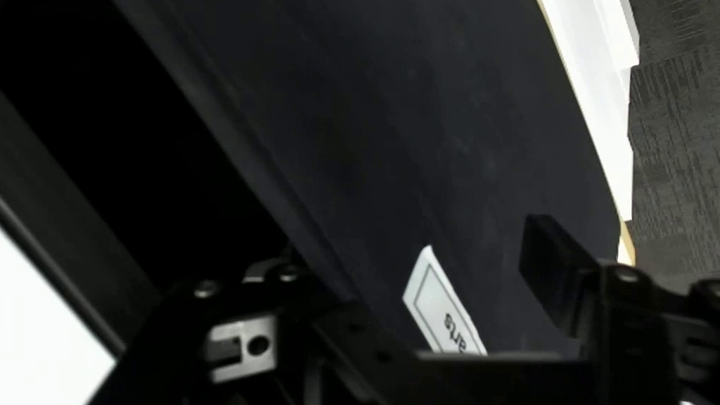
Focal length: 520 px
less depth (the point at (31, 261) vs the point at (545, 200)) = the point at (31, 261)
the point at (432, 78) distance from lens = 20.7 cm
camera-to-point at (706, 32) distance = 116.3 cm
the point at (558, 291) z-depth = 14.8 cm
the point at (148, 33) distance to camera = 10.5 cm
